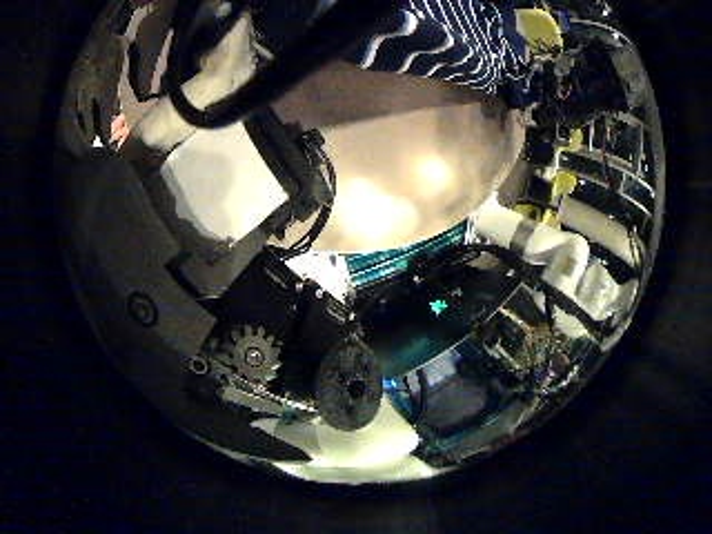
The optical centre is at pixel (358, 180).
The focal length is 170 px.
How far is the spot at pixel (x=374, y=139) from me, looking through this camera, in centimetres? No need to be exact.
18

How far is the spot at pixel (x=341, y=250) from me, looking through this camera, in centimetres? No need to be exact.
21

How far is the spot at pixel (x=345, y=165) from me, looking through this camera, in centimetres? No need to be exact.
18

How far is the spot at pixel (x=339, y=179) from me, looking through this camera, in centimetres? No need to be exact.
18

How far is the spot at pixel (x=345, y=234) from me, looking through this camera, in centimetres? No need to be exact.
20

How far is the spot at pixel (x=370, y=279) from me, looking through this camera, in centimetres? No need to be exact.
33

